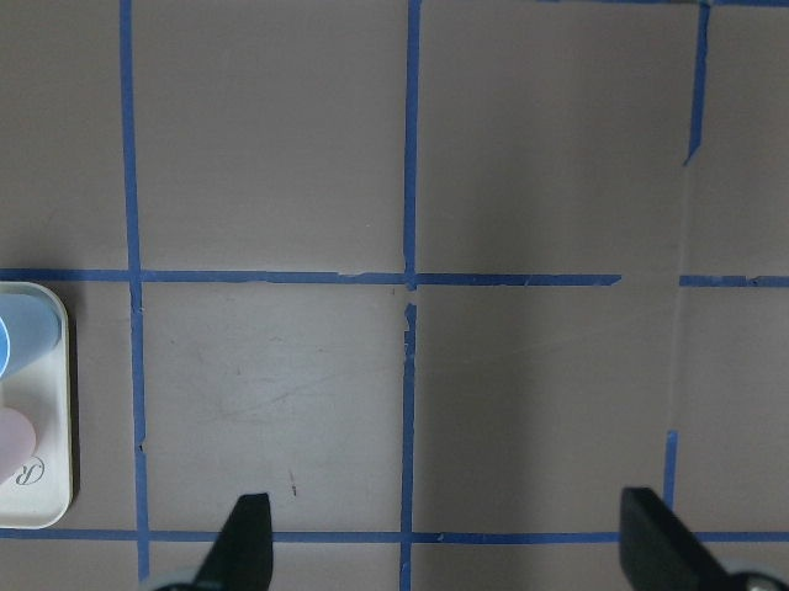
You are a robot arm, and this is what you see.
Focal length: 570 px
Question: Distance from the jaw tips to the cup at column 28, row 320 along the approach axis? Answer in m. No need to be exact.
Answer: Something like 0.30 metres.

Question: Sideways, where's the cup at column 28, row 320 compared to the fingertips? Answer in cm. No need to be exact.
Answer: Approximately 31 centimetres to the left.

